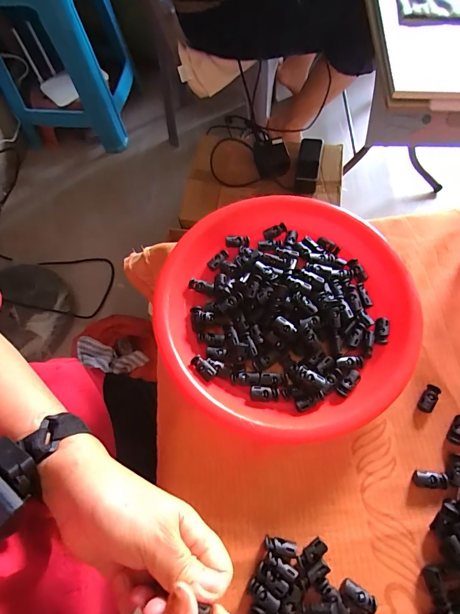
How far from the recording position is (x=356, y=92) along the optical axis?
1203 mm

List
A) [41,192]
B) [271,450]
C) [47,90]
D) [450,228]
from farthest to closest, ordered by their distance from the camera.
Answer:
[41,192], [47,90], [450,228], [271,450]

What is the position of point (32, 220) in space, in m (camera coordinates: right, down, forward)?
(-0.670, -0.294, 1.178)

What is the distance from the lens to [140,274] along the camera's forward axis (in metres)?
0.450

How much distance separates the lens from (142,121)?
126.6 centimetres

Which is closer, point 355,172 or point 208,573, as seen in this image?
point 208,573

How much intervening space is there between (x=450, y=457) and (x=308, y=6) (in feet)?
3.536

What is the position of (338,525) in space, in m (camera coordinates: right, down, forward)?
(0.095, 0.191, 0.303)

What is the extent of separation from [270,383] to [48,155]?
126.2cm

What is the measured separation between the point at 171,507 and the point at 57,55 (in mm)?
1282

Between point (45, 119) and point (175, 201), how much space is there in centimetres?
46.5

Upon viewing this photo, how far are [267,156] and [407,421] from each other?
2.445ft

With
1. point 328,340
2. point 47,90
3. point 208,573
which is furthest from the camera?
point 47,90

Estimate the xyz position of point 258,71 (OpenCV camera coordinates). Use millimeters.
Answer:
(69, -575, 846)

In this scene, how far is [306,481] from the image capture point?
0.313m

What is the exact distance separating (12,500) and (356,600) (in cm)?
26.7

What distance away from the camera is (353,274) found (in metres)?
0.376

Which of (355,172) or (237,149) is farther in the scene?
(355,172)

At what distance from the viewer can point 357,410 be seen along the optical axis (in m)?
0.311

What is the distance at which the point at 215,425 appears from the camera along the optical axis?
12.58 inches

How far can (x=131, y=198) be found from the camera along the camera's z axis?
1238 millimetres

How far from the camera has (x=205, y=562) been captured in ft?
0.787

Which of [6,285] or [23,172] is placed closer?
[6,285]
